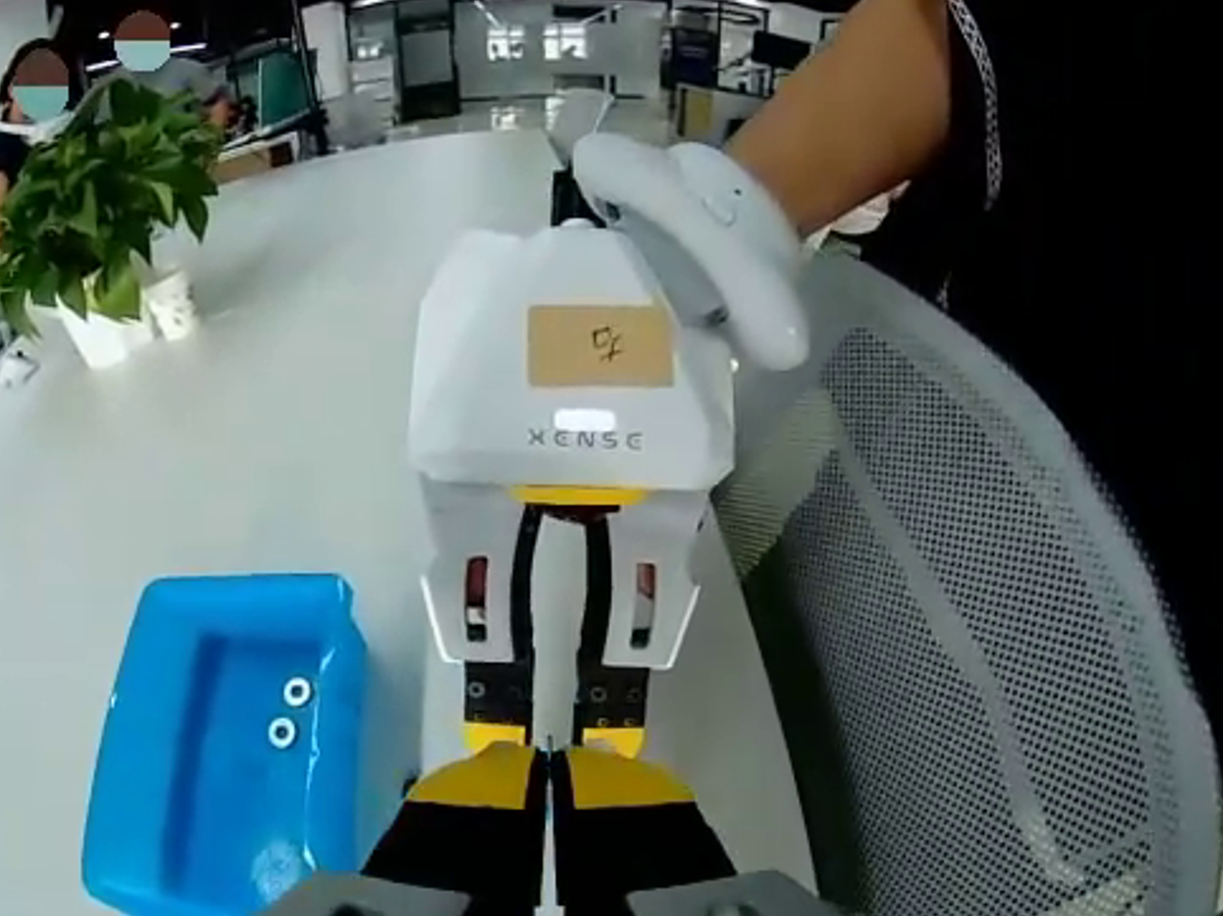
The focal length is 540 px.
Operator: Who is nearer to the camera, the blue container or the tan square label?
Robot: The tan square label
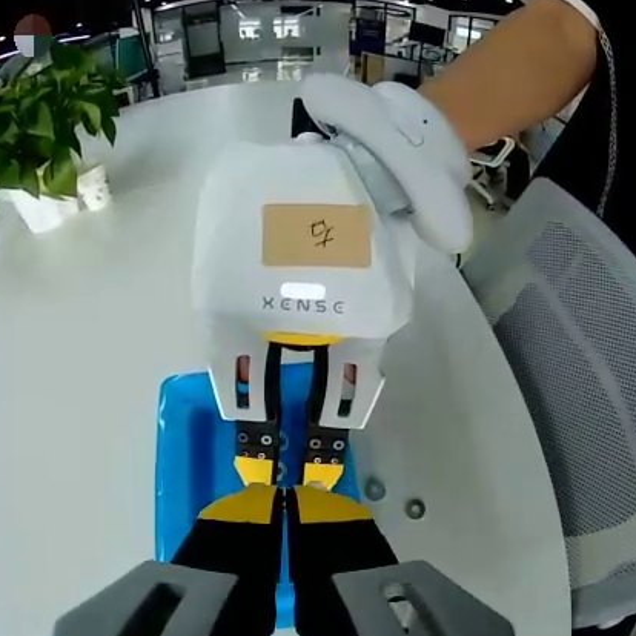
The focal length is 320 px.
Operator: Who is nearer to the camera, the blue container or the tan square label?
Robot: The tan square label
